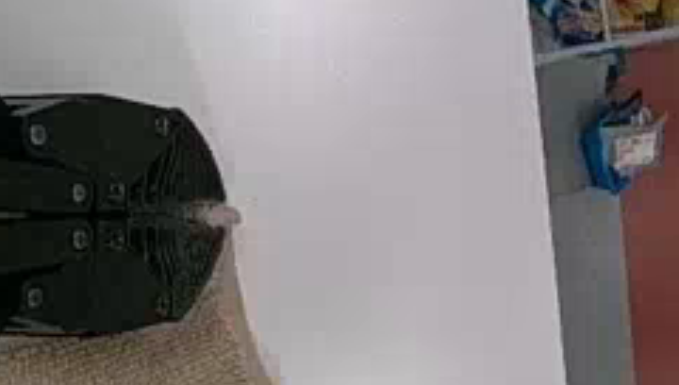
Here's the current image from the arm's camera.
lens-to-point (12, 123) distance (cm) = 14.2
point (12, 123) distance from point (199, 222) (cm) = 5.9
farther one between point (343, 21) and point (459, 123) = point (459, 123)
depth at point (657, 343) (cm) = 217.9
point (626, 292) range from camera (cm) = 202.3
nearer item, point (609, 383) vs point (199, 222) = point (199, 222)
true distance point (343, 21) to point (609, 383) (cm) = 207.1
